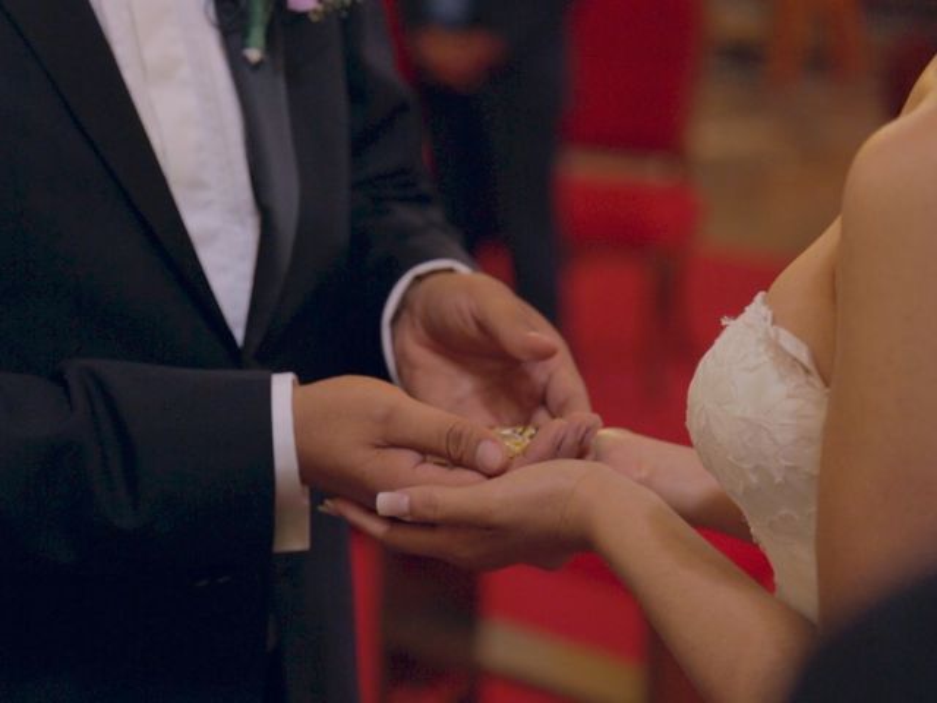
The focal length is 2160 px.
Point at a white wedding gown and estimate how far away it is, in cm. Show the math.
Position in the image: (766, 440)
Edge pixels: (743, 314), (801, 612)
Apparent size = sqrt((801 - 743)**2 + (612 - 314)**2) = 304 px
Real size ~ 16.0 cm
Depth = focal length * real size / apparent size = 2160 * 16.0 / 304 = 113.7 cm
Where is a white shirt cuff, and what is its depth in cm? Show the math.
Position in the image: (287, 472)
Edge pixels: (280, 374), (293, 551)
Apparent size = sqrt((293 - 280)**2 + (551 - 374)**2) = 177 px
Real size ~ 9.8 cm
Depth = focal length * real size / apparent size = 2160 * 9.8 / 177 = 119.6 cm
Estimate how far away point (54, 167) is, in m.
1.156
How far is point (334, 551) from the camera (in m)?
1.380
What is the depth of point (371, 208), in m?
1.394
